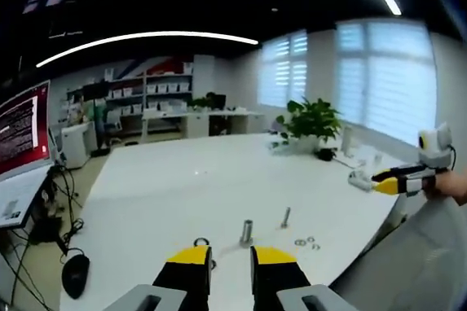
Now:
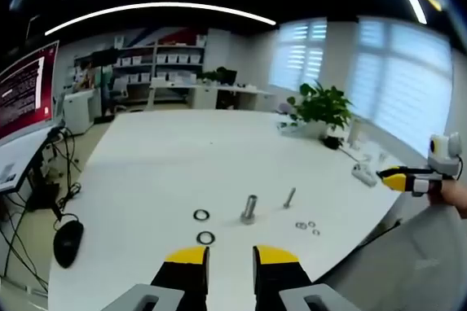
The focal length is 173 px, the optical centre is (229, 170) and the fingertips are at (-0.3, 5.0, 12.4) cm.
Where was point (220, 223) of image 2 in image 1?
[220, 250]
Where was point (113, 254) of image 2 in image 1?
[120, 284]
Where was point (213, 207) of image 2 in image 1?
[213, 233]
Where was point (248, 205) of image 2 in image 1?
[245, 230]
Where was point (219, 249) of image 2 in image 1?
[221, 274]
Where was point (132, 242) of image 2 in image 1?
[137, 272]
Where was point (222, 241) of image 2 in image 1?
[222, 266]
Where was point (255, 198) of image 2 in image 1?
[251, 222]
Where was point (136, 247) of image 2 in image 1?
[141, 276]
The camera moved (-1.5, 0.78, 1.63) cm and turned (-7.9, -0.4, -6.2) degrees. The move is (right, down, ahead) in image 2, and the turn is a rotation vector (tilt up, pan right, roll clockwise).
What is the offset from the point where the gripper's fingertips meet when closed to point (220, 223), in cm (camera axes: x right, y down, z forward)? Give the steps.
Same point in image 1: (220, 250)
Lens distortion: small
Corrected for the turn = (220, 250) rotated by (7.9, 0.4, 6.2) degrees = (215, 221)
Parallax in x = 215 - 220 = -5 px, too small to triangulate
Estimated depth ≈ 35.2 cm
Right of the camera ≈ -1.9 cm
Down from the camera ≈ 11.2 cm
From the fingertips = (right, down, depth) - fingertips = (-1.9, 11.2, 35.2) - (-0.3, 5.0, 12.4) = (-1.6, 6.2, 22.8) cm
Between the fingers? no
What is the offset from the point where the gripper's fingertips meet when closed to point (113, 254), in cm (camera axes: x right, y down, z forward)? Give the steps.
Same point in image 1: (120, 284)
Lens distortion: too large to triangulate
Estimated depth ≈ 23.7 cm
Right of the camera ≈ -21.3 cm
Down from the camera ≈ 15.5 cm
From the fingertips = (right, down, depth) - fingertips = (-21.3, 15.5, 23.7) - (-0.3, 5.0, 12.4) = (-21.0, 10.5, 11.3) cm
Between the fingers? no
